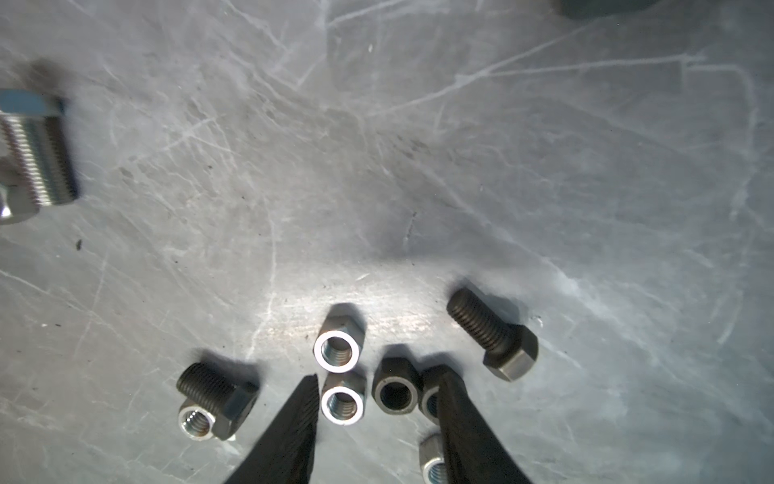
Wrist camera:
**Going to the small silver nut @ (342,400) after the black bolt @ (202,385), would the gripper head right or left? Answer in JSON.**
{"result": "right"}

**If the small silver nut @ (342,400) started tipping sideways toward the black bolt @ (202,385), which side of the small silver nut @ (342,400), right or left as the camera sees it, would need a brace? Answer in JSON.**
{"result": "left"}

